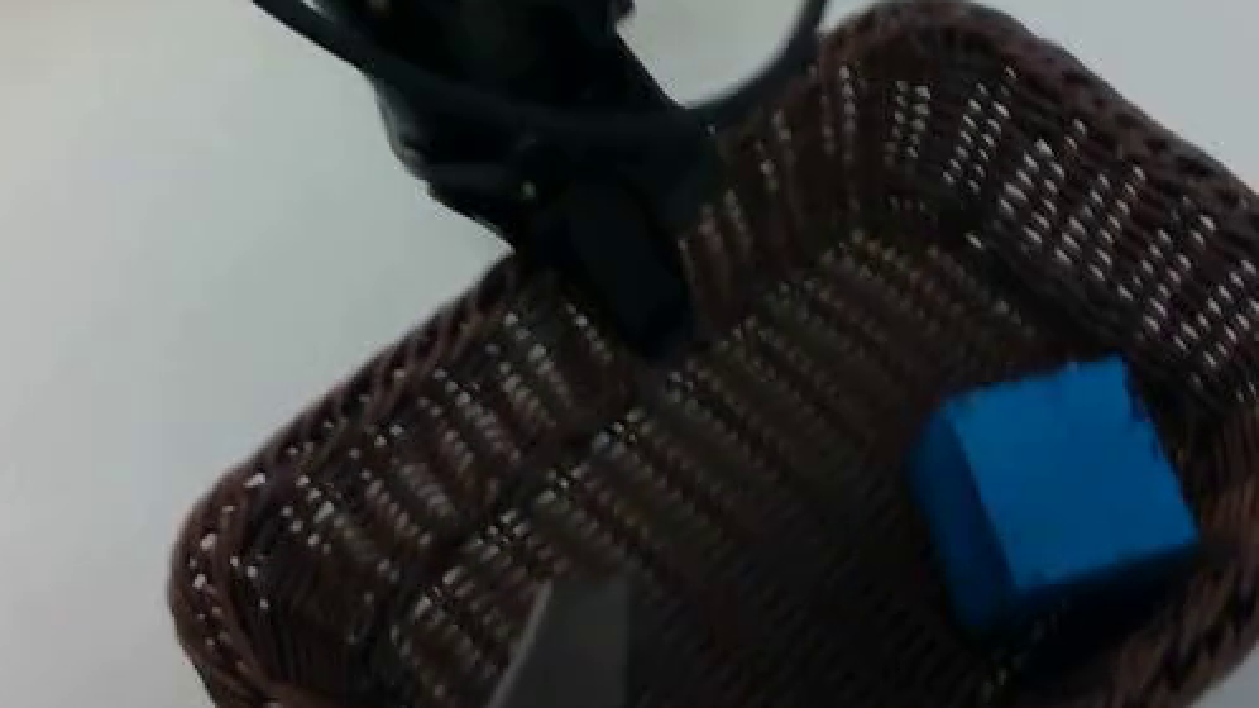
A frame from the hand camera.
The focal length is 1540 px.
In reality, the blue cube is 70 mm wide.
